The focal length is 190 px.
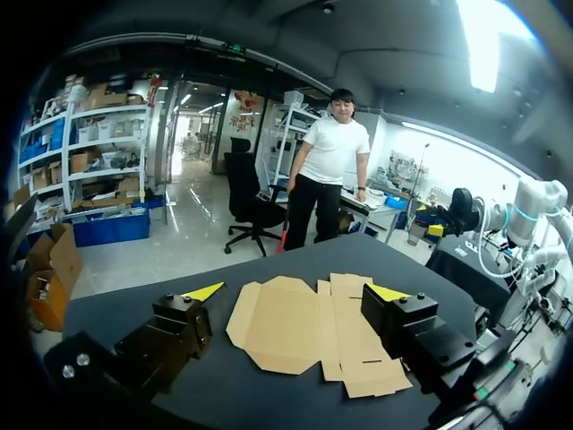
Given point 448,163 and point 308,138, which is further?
point 448,163

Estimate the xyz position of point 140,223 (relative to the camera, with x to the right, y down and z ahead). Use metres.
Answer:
(-1.565, 0.023, 1.440)

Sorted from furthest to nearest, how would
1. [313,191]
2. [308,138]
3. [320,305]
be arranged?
1. [313,191]
2. [308,138]
3. [320,305]

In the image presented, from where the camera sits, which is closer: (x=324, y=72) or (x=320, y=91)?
(x=324, y=72)

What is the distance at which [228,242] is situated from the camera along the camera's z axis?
174.9 cm

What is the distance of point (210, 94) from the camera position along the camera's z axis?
2.969 meters

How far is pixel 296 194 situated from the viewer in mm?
1537

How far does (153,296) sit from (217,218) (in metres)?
2.184

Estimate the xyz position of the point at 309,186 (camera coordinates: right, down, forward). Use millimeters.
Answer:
(116, -272, 1472)

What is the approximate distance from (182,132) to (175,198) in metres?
1.601

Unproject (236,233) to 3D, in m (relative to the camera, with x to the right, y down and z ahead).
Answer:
(-0.663, 0.139, 2.097)

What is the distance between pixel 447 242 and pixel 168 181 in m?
2.914

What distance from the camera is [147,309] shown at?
26.5 centimetres

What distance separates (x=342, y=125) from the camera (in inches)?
48.29

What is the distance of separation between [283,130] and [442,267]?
9.573 ft

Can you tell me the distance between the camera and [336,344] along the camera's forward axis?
31.3 cm

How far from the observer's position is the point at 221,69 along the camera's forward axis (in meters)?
2.343

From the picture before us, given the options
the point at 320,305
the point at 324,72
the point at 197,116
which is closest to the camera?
the point at 320,305

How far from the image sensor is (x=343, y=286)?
496 mm

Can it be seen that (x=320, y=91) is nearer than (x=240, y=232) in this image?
No

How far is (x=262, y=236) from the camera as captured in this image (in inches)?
85.37

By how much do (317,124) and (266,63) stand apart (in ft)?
6.967

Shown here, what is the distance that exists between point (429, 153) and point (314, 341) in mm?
4937
